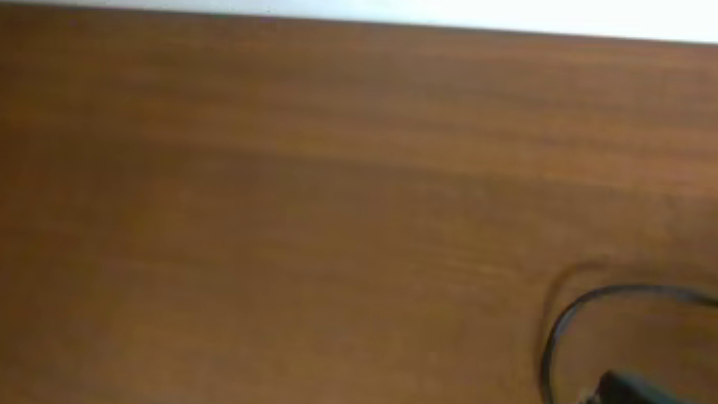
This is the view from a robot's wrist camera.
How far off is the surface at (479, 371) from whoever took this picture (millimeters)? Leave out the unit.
539

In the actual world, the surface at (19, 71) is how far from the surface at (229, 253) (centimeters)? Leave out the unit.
32.9

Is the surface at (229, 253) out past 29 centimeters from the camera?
yep

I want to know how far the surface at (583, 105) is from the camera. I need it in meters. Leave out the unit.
0.618

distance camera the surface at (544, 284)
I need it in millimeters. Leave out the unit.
561

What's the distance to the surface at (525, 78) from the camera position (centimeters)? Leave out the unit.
63.4

